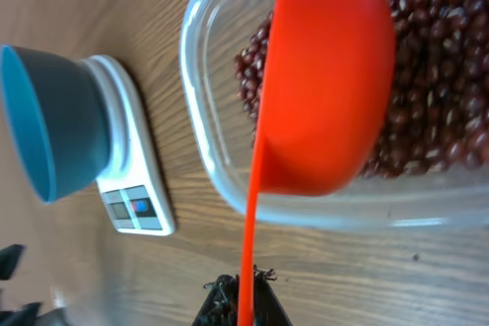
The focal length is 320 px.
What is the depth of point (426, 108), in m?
0.123
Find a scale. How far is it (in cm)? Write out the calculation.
Pixel: (128, 181)
Edges: (94, 56), (144, 233)
Size in the image = √((144 − 94)² + (233 − 56)²) = 184 px
True size ≈ 21.1 cm
Distance from the camera = focal length × true size / size in the image = 320 × 21.1 / 184 = 36.7 cm
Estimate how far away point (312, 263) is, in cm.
23.2
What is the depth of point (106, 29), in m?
0.378
